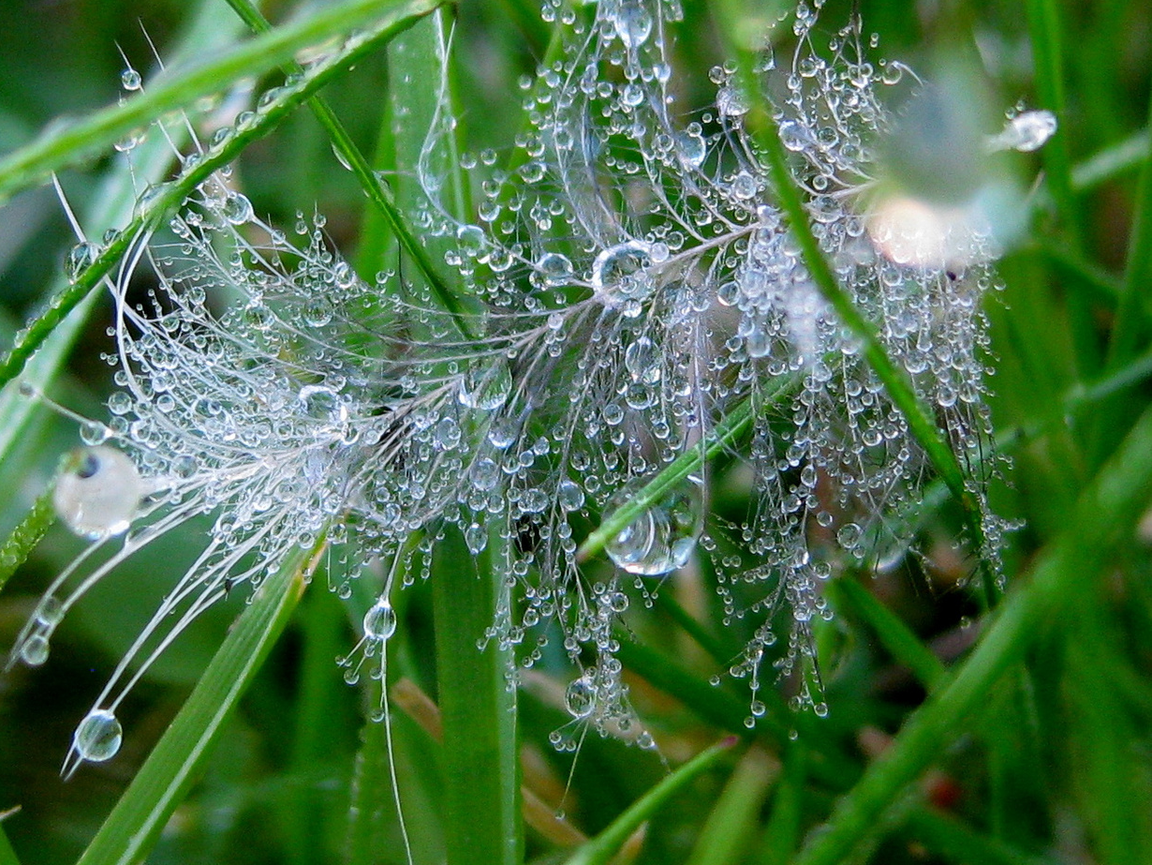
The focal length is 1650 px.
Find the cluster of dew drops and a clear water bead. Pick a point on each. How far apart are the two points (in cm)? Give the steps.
Cluster of dew drops: at (543, 363), depth ≈ 7.2 cm
Clear water bead: at (96, 492), depth ≈ 6.6 cm
Gap across the image ≈ 1.9 cm
Depth gap = 7.2 − 6.6 = 0.6 cm
Total distance = √(gap across the image² + depth gap²) = √(1.9² + 0.6²) = 2.0 cm
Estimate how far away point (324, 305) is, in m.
0.072
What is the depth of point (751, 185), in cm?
7.3
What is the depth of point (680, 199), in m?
0.075
